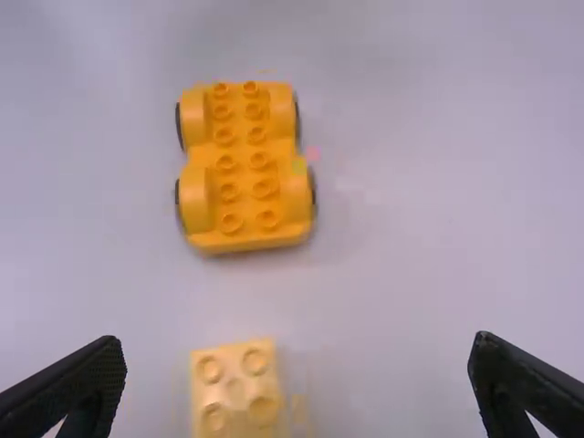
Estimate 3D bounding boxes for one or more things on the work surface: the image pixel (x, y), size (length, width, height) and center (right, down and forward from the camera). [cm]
1. yellow toy block: [245, 184], [9.1, 5.7, 3.3], [-2.4, -2.8, 17.6] cm

